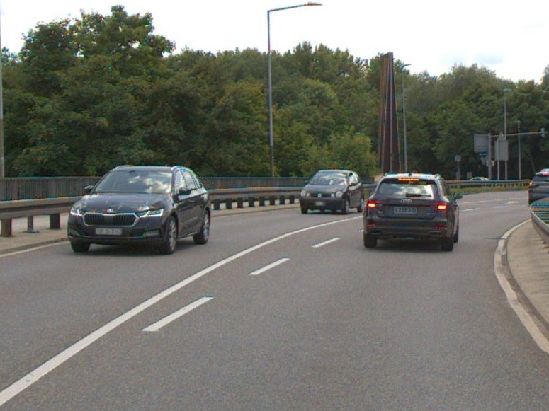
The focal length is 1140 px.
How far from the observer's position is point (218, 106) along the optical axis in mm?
53438

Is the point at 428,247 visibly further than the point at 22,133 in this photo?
No

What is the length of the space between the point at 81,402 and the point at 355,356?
272cm

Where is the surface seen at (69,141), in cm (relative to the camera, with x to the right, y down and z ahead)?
(-890, -263, 5014)

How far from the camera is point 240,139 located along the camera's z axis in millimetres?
53172

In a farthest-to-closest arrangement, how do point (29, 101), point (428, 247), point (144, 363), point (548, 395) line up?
point (29, 101) → point (428, 247) → point (144, 363) → point (548, 395)

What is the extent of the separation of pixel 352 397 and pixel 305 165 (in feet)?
187

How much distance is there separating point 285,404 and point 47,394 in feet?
5.27

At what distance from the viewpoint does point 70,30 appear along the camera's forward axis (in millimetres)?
55154

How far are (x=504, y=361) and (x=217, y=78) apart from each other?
48.6 meters

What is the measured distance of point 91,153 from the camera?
50.2 metres

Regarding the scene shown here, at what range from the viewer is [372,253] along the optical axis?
21.0m

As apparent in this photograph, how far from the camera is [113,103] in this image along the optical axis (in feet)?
163

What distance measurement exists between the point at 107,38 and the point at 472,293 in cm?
4269

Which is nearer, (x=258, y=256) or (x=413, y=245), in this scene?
(x=258, y=256)

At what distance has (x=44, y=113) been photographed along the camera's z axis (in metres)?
49.9

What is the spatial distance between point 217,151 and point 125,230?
32.4 m

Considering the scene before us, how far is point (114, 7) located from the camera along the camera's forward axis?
183ft

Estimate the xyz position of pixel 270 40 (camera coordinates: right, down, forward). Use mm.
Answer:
(-180, -7322, 53116)

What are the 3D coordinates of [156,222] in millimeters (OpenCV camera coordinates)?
(-2034, 271, 19971)

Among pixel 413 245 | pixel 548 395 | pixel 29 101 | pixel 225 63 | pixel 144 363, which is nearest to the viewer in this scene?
pixel 548 395

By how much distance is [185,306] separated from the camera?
12922 mm

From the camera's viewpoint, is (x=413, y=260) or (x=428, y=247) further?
(x=428, y=247)
